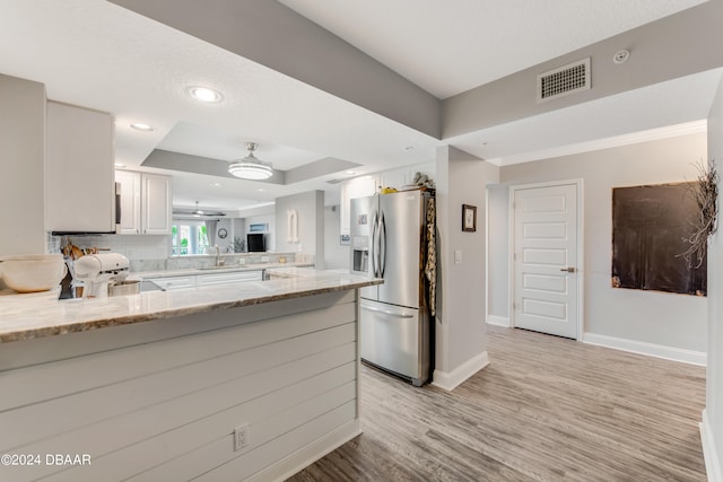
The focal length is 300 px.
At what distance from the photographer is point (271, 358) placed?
1.78 meters

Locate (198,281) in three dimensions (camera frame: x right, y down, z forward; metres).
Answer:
(-2.40, 0.60, 4.47)

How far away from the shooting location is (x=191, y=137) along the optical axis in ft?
11.5

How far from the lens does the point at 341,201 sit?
4660 mm

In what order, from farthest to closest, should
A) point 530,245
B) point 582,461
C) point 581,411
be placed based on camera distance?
point 530,245, point 581,411, point 582,461

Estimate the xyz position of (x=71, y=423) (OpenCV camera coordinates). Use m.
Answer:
(-1.12, 0.71, 1.17)

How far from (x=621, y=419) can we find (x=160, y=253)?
18.6 ft

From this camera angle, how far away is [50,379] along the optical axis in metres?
1.13

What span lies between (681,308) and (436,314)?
9.35 feet

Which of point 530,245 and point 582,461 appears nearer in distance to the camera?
point 582,461

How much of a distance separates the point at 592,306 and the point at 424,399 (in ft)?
9.28

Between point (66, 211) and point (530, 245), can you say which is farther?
point (530, 245)

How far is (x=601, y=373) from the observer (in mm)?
3168

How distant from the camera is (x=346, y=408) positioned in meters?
2.17

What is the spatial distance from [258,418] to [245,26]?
2.07m

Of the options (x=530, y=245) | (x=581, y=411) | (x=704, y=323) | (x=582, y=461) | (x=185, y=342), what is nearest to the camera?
(x=185, y=342)

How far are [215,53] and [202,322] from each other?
1314mm

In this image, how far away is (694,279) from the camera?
130 inches

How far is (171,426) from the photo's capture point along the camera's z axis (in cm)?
141

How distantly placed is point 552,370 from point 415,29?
3457 millimetres

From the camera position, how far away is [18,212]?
5.51ft

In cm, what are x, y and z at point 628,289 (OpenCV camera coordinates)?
(325, 59, 371)

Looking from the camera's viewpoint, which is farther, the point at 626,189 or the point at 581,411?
the point at 626,189
